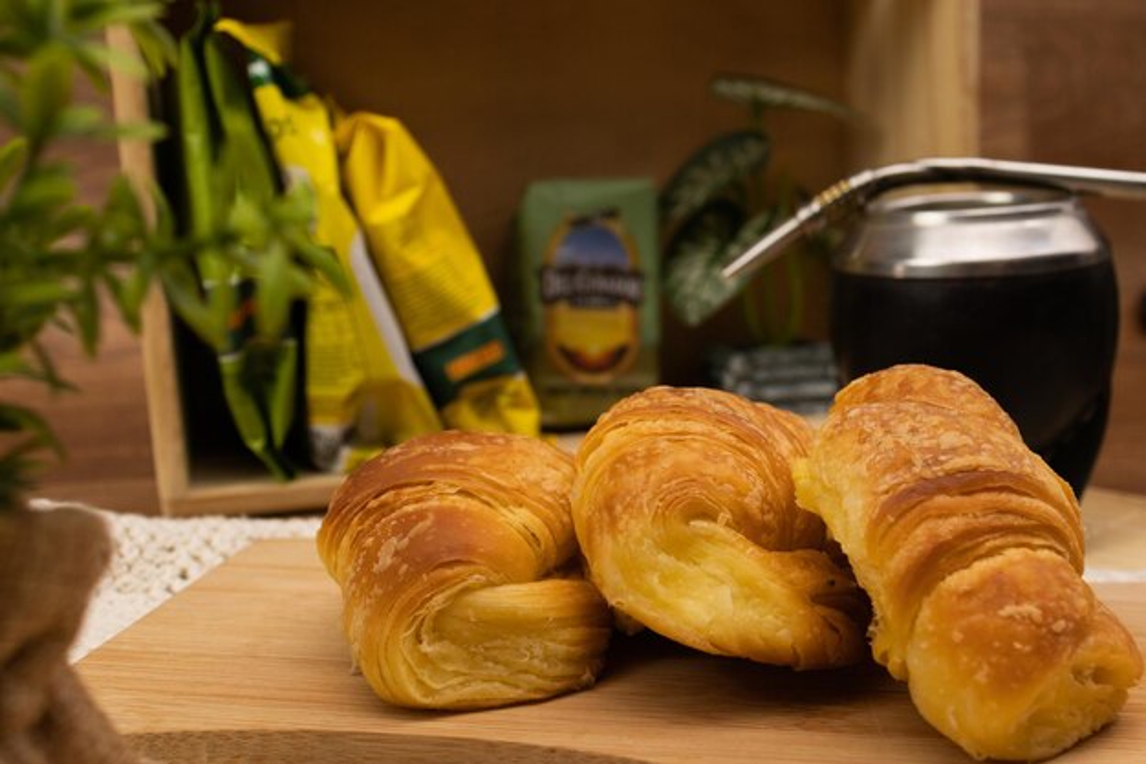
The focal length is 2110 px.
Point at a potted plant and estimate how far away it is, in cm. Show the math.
Position in the image: (738, 222)
Edge pixels: (731, 76), (764, 398)
Apparent span = sqrt((764 - 731)^2 + (398 - 76)^2) = 324 px
True span ≈ 15.8 cm
Distance = focal length * true span / apparent span = 2110 * 15.8 / 324 = 102.9 cm
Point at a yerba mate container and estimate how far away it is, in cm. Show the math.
Position in the image: (989, 305)
Edge pixels: (857, 224), (1110, 382)
Apparent span = sqrt((1110 - 857)^2 + (382 - 224)^2) = 298 px
True span ≈ 10.7 cm
Distance = focal length * true span / apparent span = 2110 * 10.7 / 298 = 75.8 cm
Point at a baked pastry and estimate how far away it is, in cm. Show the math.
Position in the image: (967, 565)
Edge pixels: (864, 378), (1070, 744)
Apparent span = sqrt((1070 - 864)^2 + (744 - 378)^2) = 420 px
True span ≈ 11.5 cm
Distance = focal length * true span / apparent span = 2110 * 11.5 / 420 = 57.8 cm
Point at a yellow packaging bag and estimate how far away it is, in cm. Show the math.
Position in the image: (337, 323)
Edge pixels: (268, 26), (378, 447)
Apparent span = sqrt((378 - 268)^2 + (447 - 26)^2) = 435 px
True span ≈ 19.3 cm
Distance = focal length * true span / apparent span = 2110 * 19.3 / 435 = 93.6 cm
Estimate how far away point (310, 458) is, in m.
0.96
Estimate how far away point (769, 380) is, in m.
1.01
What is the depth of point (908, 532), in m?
0.58
